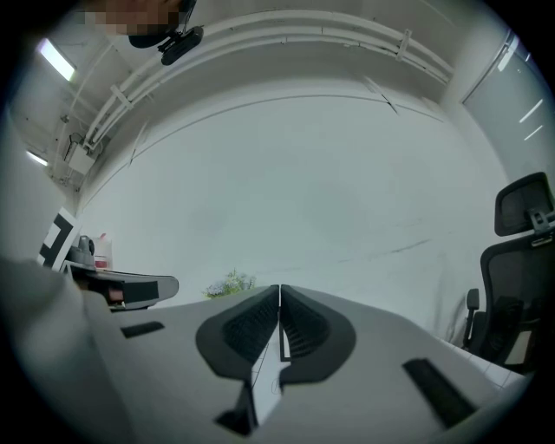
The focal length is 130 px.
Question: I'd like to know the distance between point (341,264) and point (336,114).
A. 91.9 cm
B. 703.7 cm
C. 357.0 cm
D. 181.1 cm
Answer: A.

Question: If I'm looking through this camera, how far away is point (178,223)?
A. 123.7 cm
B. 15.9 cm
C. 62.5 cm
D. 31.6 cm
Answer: C.

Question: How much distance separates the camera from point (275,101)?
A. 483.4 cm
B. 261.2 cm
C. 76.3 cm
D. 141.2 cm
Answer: C.

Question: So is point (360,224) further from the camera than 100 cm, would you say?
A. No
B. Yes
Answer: A.

